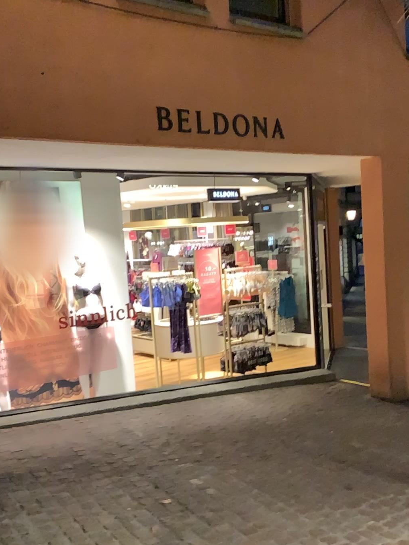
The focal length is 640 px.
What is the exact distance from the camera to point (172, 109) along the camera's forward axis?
496 cm

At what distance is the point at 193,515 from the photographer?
362 cm

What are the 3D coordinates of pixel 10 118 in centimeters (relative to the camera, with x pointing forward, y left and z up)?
(419, 125, 99)

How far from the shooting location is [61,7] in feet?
14.4

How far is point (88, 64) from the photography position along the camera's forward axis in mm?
4537

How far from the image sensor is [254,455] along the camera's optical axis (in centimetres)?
469

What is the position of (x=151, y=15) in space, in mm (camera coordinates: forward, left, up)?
(4863, 394, 1928)

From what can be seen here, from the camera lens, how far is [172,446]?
4.89 m

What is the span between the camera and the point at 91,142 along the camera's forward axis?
4557 millimetres

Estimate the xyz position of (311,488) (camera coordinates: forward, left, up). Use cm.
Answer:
(405, -69, -139)

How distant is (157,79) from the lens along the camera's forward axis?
4.89 metres

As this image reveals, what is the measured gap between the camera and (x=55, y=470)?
4.31m
